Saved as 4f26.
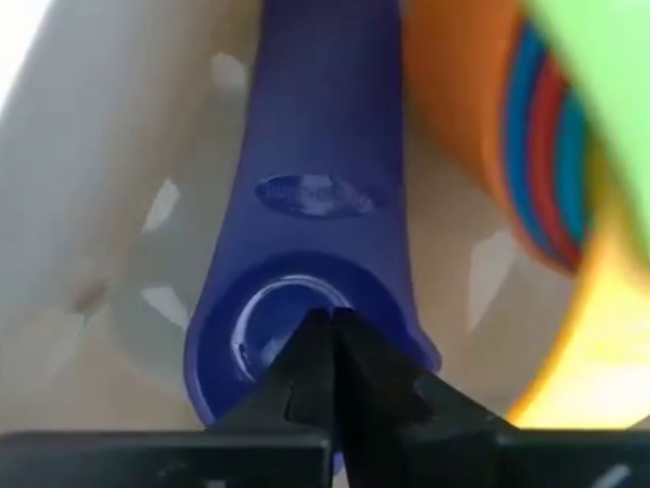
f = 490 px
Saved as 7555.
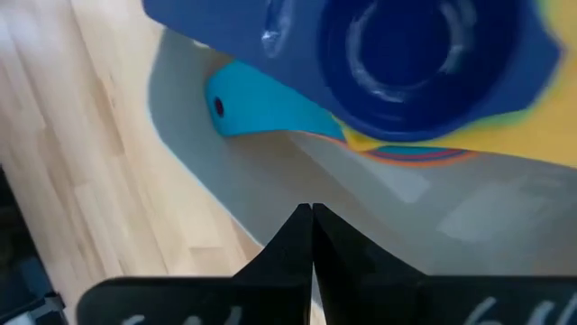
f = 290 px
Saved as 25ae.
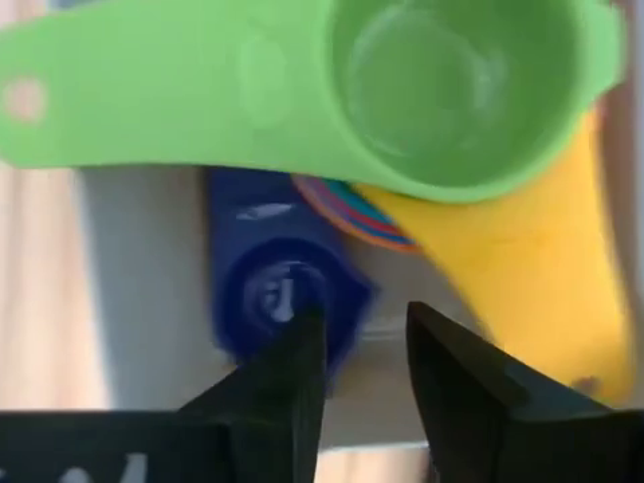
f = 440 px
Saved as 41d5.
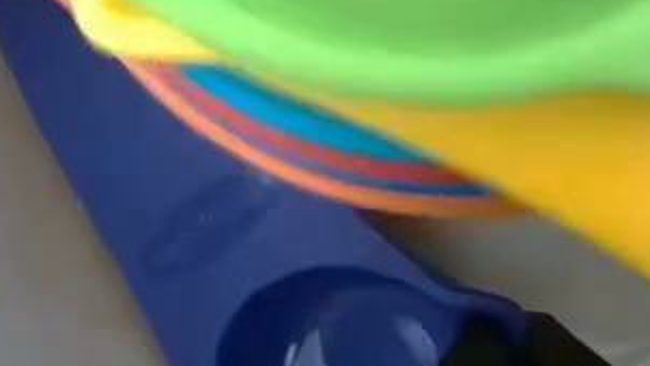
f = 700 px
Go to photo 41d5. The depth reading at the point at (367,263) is 0.119 metres.
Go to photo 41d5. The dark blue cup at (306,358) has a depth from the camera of 0.140 metres.
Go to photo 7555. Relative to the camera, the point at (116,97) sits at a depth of 0.277 metres.
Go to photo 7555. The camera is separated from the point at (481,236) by 0.162 metres.
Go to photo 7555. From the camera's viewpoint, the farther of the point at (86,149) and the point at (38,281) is the point at (38,281).
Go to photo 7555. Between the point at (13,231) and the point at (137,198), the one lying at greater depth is the point at (13,231).
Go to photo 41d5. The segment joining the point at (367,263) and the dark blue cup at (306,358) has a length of 0.031 metres.
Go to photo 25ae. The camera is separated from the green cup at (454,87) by 0.115 metres.
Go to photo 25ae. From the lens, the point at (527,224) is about 0.113 metres away.
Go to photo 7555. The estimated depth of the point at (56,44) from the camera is 0.299 metres.
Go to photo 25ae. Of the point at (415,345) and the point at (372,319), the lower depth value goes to the point at (415,345).
